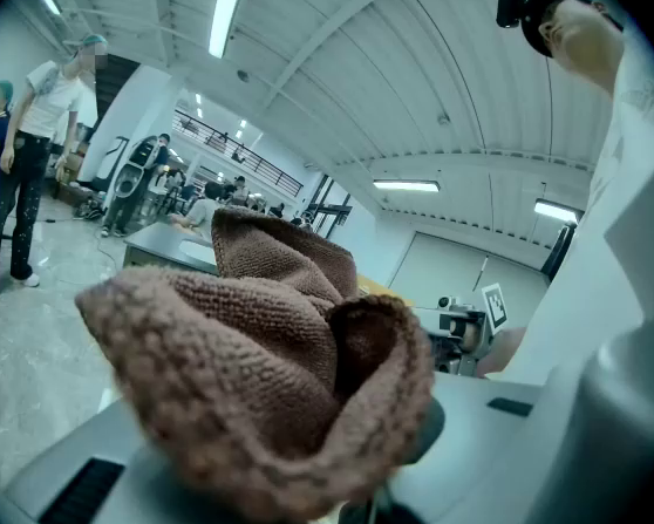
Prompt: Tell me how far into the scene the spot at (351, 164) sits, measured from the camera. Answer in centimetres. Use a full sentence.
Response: Looking through the camera, the spot at (351, 164) is about 320.1 centimetres away.

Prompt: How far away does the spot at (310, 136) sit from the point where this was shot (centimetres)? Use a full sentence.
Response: The spot at (310, 136) appears at a camera distance of 281.9 centimetres.

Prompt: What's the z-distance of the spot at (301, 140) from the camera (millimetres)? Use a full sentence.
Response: Relative to the camera, the spot at (301, 140) sits at a depth of 2981 millimetres.

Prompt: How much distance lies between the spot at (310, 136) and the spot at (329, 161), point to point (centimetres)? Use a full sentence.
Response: The segment joining the spot at (310, 136) and the spot at (329, 161) has a length of 70.7 centimetres.

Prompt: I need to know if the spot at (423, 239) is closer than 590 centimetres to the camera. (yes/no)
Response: Yes

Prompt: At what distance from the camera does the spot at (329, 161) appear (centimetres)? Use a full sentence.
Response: The distance from the camera to the spot at (329, 161) is 340.3 centimetres.

